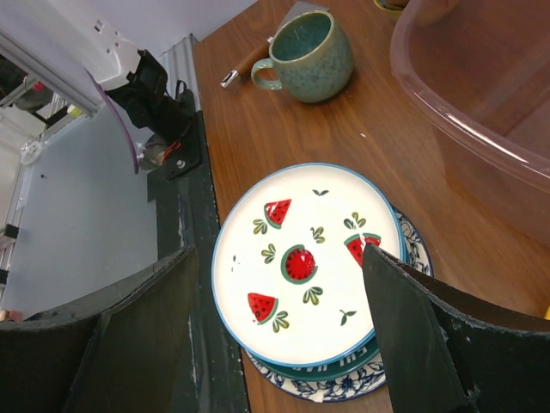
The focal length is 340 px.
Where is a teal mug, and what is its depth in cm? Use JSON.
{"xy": [310, 58], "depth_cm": 41.4}
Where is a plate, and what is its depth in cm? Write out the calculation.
Pixel: (287, 277)
Edge pixels: (263, 358), (346, 169)
Size in pixels = sqrt((346 - 263)^2 + (358 - 169)^2) = 206 px
Actual size ≈ 20.2 cm
Distance = focal length * actual size / size in pixels = 340 * 20.2 / 206 = 33.3 cm
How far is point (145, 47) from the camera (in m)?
0.759
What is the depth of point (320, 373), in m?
0.302
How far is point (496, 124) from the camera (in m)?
0.355
